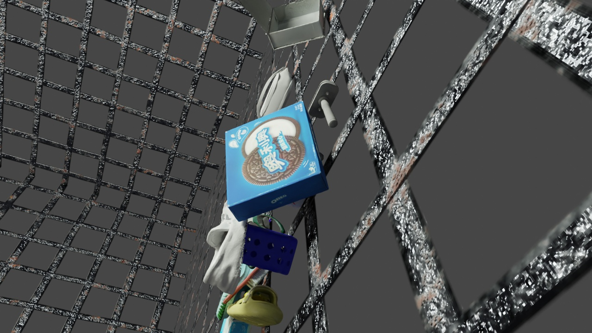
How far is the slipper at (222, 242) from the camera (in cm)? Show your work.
Edges: (227, 204), (217, 288)
Physical size across the line of sight ≈ 17.2 cm
Size in pixels = √((227 − 217)² + (288 − 204)²) = 85 px
Focal length ≈ 420 px
Distance from the camera = focal length × physical size / size in pixels = 420 × 17.2 / 85 = 85.0 cm
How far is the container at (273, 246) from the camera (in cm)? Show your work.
Edges: (244, 243), (294, 255)
Physical size across the line of sight ≈ 11.0 cm
Size in pixels = √((294 − 244)² + (255 − 243)²) = 51 px
Distance from the camera = focal length × physical size / size in pixels = 420 × 11.0 / 51 = 90.6 cm
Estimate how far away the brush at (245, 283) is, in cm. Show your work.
Edges: (222, 302), (265, 270)
Physical size across the line of sight ≈ 12.1 cm
Size in pixels = √((265 − 222)² + (302 − 270)²) = 54 px
Distance from the camera = focal length × physical size / size in pixels = 420 × 12.1 / 54 = 94.1 cm
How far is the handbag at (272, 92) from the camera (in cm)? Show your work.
Edges: (285, 66), (259, 117)
Physical size across the line of sight ≈ 20.7 cm
Size in pixels = √((285 − 259)² + (117 − 66)²) = 57 px
Distance from the camera = focal length × physical size / size in pixels = 420 × 20.7 / 57 = 152.5 cm
